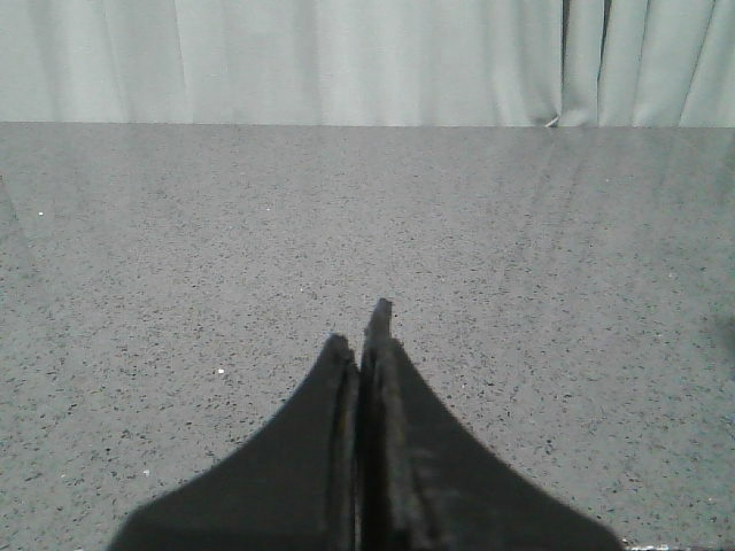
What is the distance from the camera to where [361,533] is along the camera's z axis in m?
0.094

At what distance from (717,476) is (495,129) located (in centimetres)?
58.6

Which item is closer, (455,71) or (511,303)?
(511,303)

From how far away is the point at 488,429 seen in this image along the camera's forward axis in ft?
1.064

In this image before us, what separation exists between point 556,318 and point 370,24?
503 millimetres

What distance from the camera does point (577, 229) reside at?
54.4 centimetres

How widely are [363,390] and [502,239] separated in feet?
1.411

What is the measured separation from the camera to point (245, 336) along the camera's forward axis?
39.4 centimetres

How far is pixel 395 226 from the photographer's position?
54.0 cm

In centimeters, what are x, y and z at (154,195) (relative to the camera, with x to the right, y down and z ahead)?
(-22.4, -5.7, 59.3)

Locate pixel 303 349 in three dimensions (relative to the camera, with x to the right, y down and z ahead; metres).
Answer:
(-0.044, 0.068, 0.383)

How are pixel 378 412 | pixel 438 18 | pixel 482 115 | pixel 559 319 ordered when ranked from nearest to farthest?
pixel 378 412 → pixel 559 319 → pixel 438 18 → pixel 482 115

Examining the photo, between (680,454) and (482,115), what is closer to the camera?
(680,454)

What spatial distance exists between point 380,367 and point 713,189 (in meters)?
0.654

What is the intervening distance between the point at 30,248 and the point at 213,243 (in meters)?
0.156

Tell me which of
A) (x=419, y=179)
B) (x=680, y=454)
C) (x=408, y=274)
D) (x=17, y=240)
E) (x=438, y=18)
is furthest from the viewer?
(x=438, y=18)

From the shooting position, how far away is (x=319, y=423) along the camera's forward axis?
0.083 m

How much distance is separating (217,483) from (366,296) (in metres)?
0.374

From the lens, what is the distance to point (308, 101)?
31.33 inches

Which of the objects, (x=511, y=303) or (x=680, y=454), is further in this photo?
(x=511, y=303)

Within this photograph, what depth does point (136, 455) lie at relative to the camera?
30.6cm

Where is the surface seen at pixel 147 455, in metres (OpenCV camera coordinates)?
(-0.119, 0.111, 0.306)

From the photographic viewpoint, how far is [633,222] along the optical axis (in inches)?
21.98
